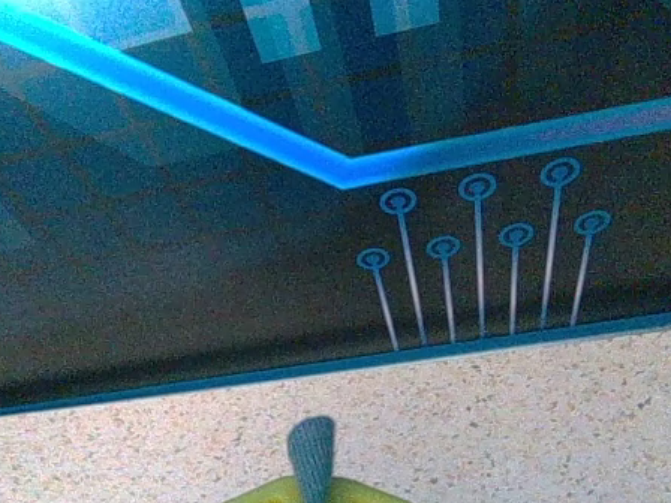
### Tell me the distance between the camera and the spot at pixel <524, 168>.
roughly 0.267 meters

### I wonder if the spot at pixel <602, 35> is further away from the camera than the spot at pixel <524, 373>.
no

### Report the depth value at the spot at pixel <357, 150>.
roughly 0.255 meters

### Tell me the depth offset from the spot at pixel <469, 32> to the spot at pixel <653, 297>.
roughly 0.129 meters

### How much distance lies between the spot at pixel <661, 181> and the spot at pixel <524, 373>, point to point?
roughly 0.129 meters

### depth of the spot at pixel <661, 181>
roughly 0.276 meters

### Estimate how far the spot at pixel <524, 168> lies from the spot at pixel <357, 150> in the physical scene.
roughly 0.076 meters

